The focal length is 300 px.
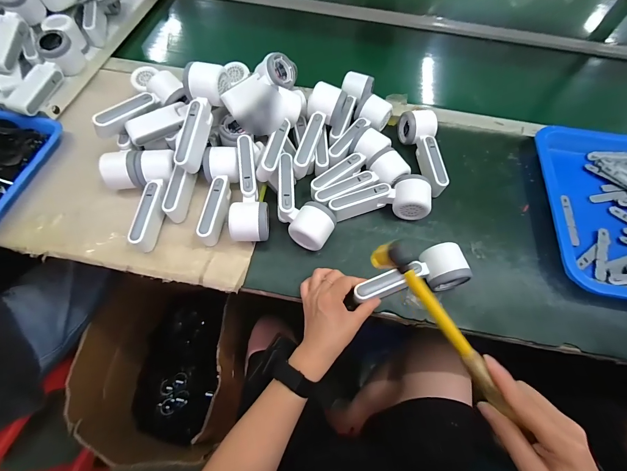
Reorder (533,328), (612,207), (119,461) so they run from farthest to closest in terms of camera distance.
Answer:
(119,461) → (612,207) → (533,328)

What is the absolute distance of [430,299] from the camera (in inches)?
11.10

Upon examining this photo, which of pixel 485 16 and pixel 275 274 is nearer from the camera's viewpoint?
pixel 275 274

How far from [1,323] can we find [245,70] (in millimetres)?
633

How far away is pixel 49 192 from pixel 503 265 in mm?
735

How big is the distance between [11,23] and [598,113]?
163.8 cm

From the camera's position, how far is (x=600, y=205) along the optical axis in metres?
0.52

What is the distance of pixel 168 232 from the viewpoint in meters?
0.47

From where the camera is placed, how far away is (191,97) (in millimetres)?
463

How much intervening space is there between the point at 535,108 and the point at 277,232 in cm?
132.2

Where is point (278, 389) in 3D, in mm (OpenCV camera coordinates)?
(-44, 191, 368)

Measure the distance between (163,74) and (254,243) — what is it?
1.159 ft

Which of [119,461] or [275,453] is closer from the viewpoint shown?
[275,453]

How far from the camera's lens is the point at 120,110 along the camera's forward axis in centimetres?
48.6

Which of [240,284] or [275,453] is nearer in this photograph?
[275,453]

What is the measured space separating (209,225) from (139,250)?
120 millimetres

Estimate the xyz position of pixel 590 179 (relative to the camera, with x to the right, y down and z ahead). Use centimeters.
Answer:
(50.6, -10.2, 54.1)

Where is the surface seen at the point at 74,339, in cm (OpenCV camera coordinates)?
(-49.9, 21.6, 62.0)

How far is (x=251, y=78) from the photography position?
1.646 ft

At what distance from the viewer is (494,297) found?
0.44 meters

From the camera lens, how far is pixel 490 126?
60.3 cm

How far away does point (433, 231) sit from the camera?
0.49 m

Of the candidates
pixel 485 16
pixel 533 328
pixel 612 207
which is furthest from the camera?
pixel 485 16
